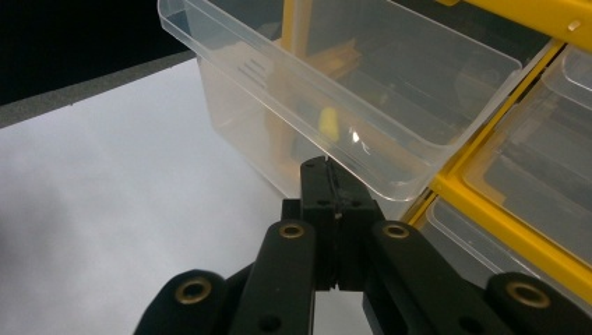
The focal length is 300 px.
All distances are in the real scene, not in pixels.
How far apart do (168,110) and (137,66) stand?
1011 millimetres

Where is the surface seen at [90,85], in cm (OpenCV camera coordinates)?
(-76.1, -30.1, 111.5)

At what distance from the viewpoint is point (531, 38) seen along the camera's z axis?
0.117 m

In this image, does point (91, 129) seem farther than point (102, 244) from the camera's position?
Yes

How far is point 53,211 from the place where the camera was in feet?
0.868

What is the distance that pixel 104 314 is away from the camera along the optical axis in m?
0.220

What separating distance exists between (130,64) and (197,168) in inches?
42.49

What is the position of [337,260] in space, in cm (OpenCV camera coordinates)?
(1.1, 2.5, 8.2)

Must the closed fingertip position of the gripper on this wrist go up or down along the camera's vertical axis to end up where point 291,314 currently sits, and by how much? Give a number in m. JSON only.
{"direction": "down", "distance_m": 0.018}

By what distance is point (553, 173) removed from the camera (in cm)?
13.3

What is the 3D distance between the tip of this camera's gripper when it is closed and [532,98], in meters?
0.095

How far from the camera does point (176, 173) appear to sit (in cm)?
30.1

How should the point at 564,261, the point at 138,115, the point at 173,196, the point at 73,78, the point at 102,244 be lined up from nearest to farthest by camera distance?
the point at 564,261
the point at 102,244
the point at 173,196
the point at 138,115
the point at 73,78

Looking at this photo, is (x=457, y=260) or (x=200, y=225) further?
(x=200, y=225)

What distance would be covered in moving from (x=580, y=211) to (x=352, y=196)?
4.67 inches

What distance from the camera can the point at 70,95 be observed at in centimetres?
107.9

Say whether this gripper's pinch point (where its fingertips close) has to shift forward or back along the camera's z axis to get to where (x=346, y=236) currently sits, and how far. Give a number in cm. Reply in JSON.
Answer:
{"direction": "back", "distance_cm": 3.1}

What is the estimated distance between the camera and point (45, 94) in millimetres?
1066

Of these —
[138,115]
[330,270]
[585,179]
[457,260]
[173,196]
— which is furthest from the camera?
[138,115]

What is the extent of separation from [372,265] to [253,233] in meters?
0.209

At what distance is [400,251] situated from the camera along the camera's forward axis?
0.215ft

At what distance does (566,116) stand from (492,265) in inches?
3.53

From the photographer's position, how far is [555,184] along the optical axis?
0.444ft

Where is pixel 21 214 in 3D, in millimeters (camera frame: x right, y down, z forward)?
(-237, 41, 261)

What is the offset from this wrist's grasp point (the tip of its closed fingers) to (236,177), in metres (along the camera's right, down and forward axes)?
(-0.068, 0.004, 0.192)

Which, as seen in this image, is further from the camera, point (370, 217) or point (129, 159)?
point (129, 159)

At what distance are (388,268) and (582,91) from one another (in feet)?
0.331
